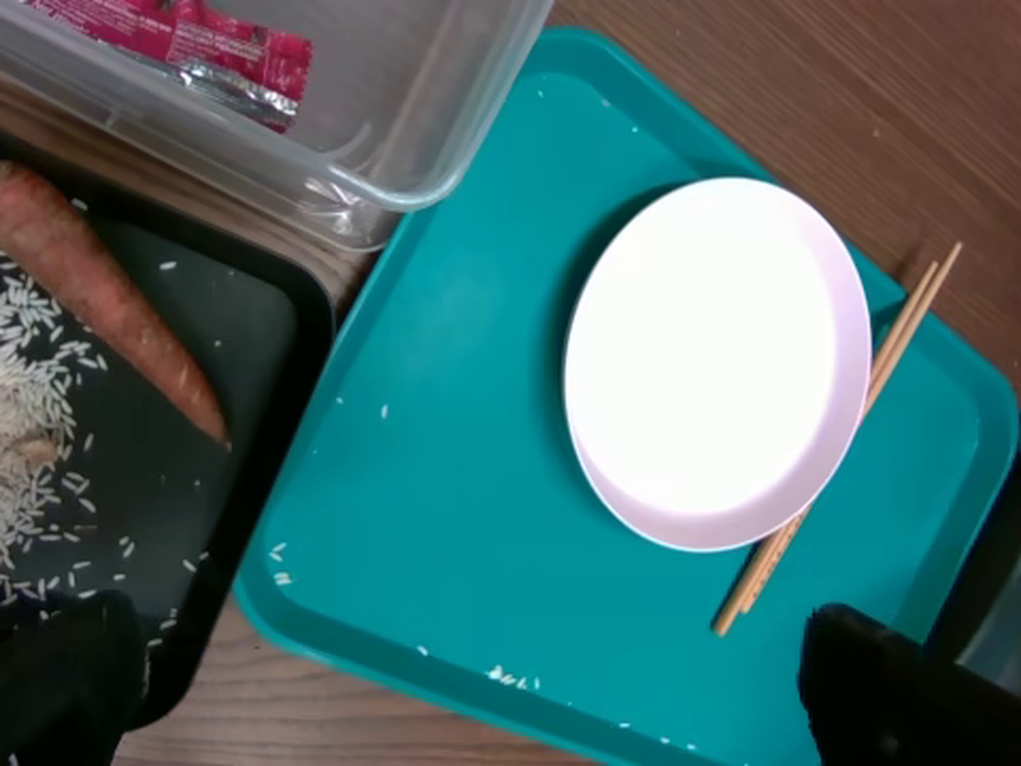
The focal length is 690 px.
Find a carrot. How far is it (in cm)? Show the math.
Location: (30, 220)
Opposite edges: (85, 324), (128, 277)
Apparent span = √((128 - 85)² + (324 - 277)²) = 64 px
Physical span ≈ 2.3 cm
Distance from the camera = focal length × physical span / apparent span = 690 × 2.3 / 64 = 24.8 cm
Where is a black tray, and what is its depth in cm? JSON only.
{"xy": [181, 490], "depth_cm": 28.4}
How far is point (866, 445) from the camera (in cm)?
40.8
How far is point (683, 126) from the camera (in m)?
0.324
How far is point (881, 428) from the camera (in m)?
0.410
